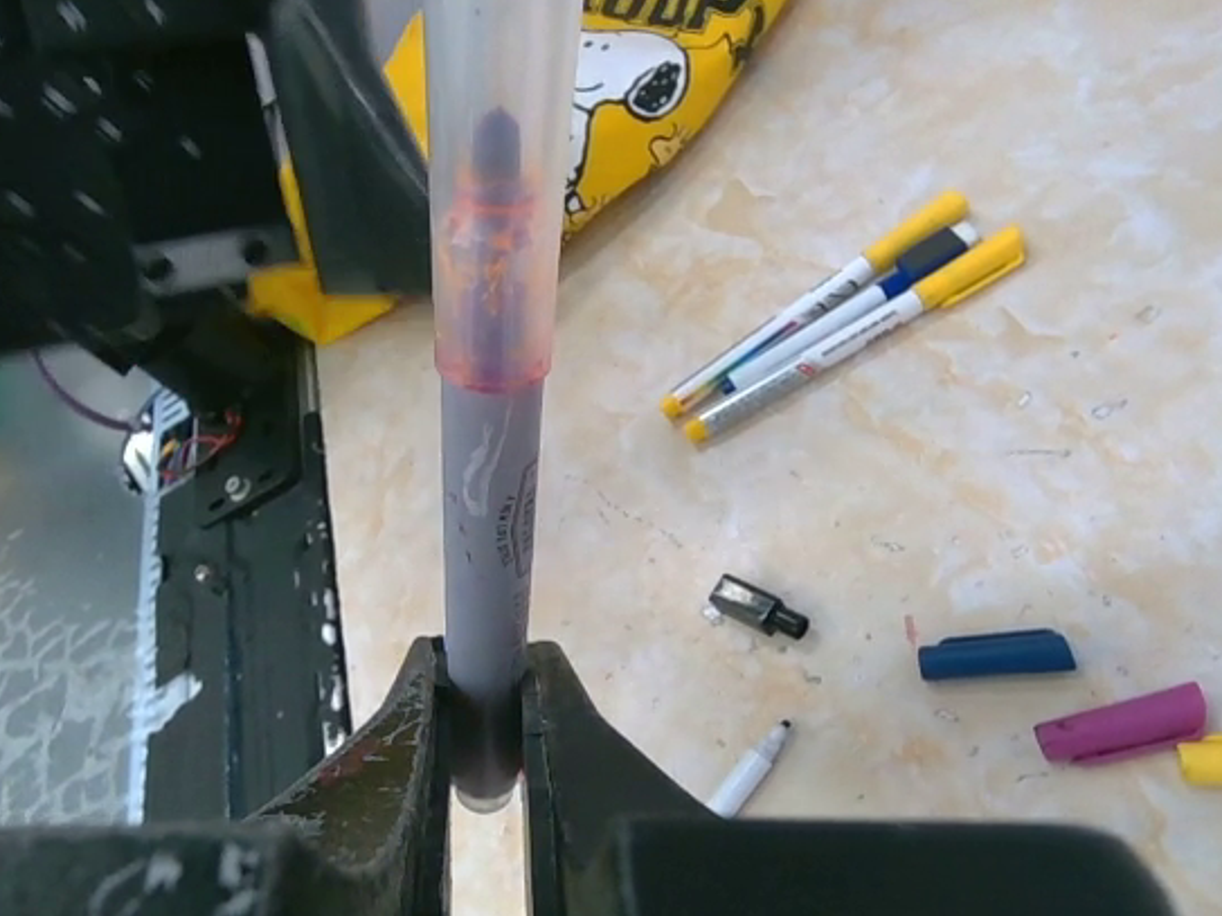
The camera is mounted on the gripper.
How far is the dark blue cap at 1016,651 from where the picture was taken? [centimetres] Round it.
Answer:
26 cm.
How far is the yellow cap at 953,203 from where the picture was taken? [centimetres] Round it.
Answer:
34 cm.
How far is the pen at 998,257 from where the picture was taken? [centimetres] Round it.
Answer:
32 cm.
